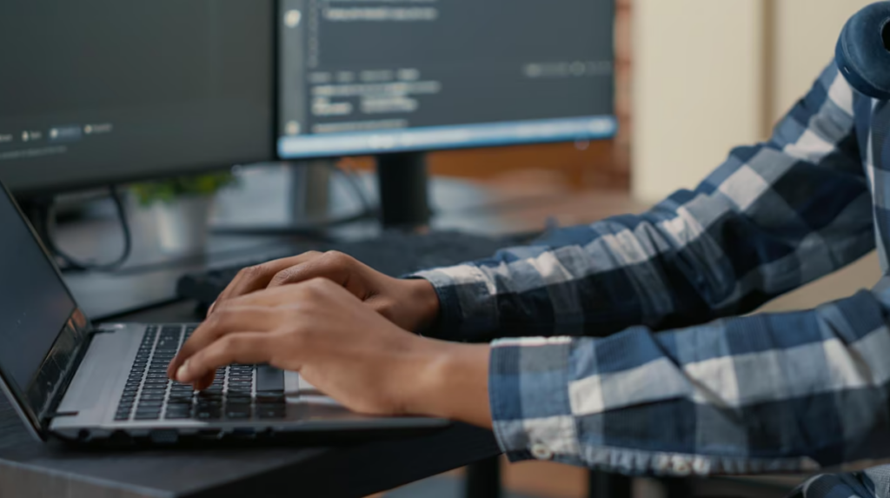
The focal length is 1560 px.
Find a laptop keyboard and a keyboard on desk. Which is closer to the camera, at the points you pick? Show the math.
Laptop keyboard: pixel (191, 404), depth ≈ 97.0 cm
Keyboard on desk: pixel (371, 255), depth ≈ 132.7 cm
Depths: 97.0 < 132.7
Closer to the camera: laptop keyboard
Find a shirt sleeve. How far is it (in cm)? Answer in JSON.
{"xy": [688, 242], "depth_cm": 124.9}
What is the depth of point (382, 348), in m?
0.96
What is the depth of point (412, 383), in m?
0.95
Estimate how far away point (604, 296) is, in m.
1.20
